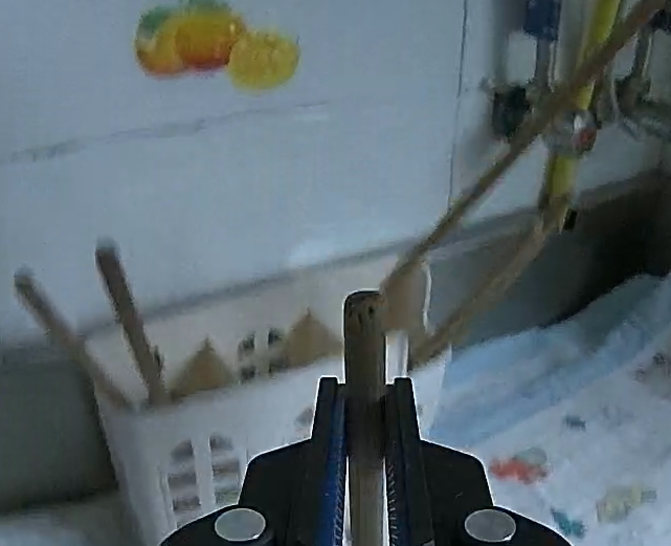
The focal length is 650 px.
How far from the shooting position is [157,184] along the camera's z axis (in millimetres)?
352

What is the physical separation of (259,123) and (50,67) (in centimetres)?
12.8

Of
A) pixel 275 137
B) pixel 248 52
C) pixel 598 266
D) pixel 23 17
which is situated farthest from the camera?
pixel 598 266

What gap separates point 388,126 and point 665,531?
330 mm

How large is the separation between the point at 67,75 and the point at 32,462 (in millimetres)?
225

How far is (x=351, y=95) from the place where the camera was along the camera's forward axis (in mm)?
398

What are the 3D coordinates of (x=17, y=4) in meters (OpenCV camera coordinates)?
(-0.157, -0.127, 0.267)

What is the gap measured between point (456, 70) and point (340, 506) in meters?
0.393

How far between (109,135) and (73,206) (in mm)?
43

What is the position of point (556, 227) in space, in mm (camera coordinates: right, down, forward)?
(189, -38, 530)

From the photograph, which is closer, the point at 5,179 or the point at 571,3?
the point at 5,179

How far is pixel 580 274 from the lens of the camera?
58.9 centimetres

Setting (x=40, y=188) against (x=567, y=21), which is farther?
(x=567, y=21)

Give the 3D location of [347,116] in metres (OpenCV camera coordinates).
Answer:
(0.007, -0.099, 0.402)

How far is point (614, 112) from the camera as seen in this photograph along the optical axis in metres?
0.513

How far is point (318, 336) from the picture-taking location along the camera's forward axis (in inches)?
13.99

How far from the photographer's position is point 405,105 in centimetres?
42.5

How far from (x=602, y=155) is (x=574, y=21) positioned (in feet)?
0.474

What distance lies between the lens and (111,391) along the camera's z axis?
247 millimetres

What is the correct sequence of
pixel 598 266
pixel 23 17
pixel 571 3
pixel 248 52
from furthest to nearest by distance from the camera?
pixel 598 266 → pixel 571 3 → pixel 248 52 → pixel 23 17

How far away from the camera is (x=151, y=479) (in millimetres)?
280

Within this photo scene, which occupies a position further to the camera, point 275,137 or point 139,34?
point 275,137

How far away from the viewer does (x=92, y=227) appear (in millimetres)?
340
